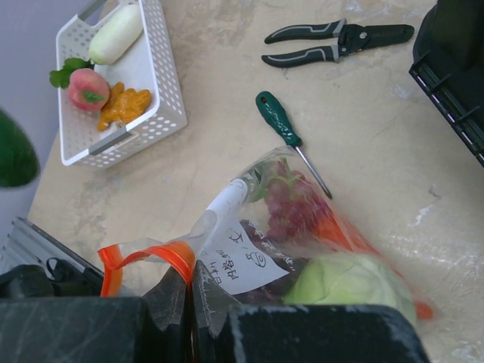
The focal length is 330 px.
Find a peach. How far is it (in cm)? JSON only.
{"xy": [88, 88], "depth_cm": 55.1}
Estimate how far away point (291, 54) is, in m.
0.425
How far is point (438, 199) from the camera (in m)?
0.318
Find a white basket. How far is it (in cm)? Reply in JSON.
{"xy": [93, 147], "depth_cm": 49.8}
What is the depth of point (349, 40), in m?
0.391
